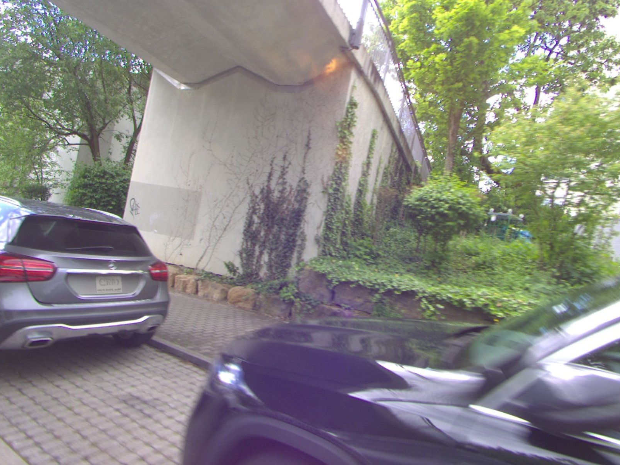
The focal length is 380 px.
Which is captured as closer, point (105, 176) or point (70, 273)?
point (70, 273)

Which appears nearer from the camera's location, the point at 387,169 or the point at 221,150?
the point at 221,150

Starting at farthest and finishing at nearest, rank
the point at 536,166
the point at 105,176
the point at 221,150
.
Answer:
the point at 105,176 → the point at 221,150 → the point at 536,166

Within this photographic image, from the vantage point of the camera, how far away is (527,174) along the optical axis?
6.43m

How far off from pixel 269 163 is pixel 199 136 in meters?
2.16

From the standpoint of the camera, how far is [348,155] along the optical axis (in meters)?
8.25

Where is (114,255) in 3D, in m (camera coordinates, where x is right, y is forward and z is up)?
(-1.83, 3.70, -0.22)

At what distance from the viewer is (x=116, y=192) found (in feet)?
38.1

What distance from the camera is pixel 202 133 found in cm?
936

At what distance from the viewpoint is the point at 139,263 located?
3.93 m

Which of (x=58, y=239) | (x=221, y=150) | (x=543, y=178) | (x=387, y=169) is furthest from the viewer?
(x=387, y=169)

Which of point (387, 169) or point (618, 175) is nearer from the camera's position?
point (618, 175)

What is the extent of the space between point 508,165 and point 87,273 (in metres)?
6.04

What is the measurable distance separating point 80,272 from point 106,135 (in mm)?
17677

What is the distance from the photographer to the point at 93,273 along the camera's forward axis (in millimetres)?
3552

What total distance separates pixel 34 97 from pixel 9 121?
3418 mm

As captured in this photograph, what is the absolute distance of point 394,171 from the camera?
1142cm

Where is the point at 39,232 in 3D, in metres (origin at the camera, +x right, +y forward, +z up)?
(-2.28, 3.36, -0.01)

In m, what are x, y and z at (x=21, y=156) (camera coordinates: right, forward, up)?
(-10.87, 15.10, 2.75)

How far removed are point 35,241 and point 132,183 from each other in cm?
736

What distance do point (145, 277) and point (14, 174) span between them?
1601 cm

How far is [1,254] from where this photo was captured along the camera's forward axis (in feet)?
10.5

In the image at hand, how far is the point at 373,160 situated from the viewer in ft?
32.1
